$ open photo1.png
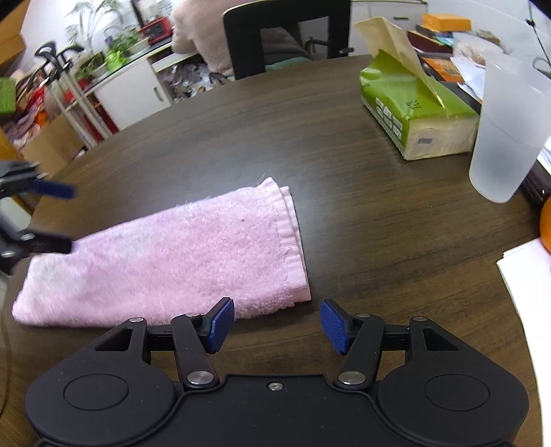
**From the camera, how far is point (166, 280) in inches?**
~8.3 in

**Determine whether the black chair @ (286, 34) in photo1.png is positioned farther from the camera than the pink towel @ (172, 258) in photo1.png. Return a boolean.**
True

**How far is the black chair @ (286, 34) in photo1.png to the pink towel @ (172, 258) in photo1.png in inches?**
~38.2 in

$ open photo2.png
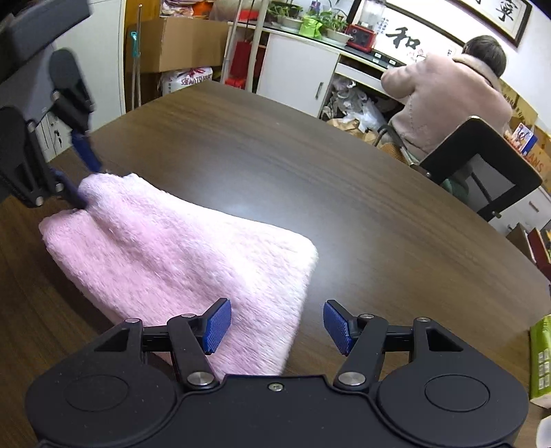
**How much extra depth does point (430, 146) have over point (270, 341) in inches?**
~23.4 in

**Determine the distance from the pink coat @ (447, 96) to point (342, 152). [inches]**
~24.1 in

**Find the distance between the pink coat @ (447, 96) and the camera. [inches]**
~23.9 in

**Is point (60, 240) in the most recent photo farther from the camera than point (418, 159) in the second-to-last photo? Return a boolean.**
False

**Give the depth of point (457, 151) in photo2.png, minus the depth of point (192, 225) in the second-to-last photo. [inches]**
12.6 in

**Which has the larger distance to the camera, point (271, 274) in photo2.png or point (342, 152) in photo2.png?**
Point (342, 152) in photo2.png

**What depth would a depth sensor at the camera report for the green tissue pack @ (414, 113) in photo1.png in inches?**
~7.5 in

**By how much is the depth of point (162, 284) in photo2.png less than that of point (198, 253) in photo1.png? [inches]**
2.2 in

